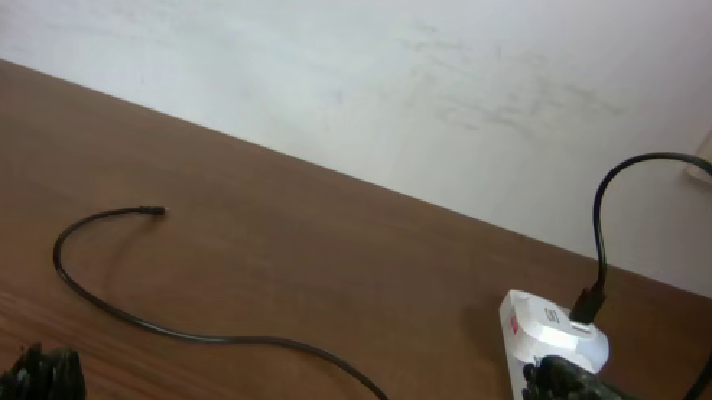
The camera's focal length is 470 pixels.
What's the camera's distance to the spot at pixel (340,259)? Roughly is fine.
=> About 46 centimeters
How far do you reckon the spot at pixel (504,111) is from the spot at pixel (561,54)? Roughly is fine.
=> About 8 centimeters
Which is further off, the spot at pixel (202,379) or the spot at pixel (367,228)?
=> The spot at pixel (367,228)
